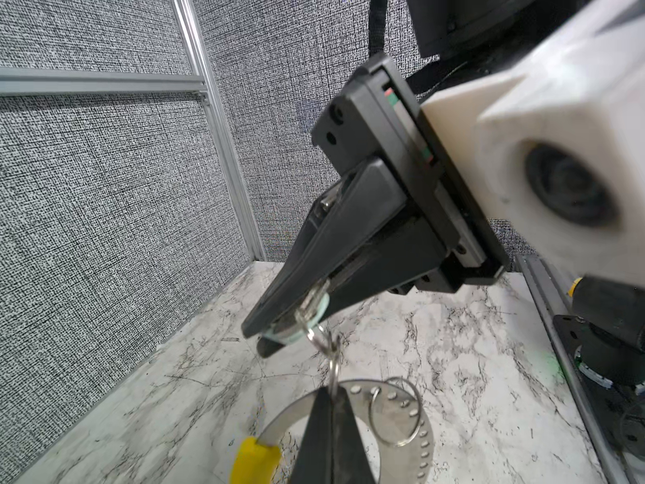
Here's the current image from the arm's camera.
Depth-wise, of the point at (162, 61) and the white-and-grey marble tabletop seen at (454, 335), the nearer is the white-and-grey marble tabletop seen at (454, 335).
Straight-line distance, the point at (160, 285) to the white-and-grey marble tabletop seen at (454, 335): 0.621 metres.
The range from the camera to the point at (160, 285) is 0.623 metres.
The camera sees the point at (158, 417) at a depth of 0.425 metres.
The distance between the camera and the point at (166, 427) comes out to 0.407 metres.
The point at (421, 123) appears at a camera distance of 0.106 metres.
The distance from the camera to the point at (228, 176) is 0.805 metres.
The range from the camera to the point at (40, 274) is 0.447 metres.
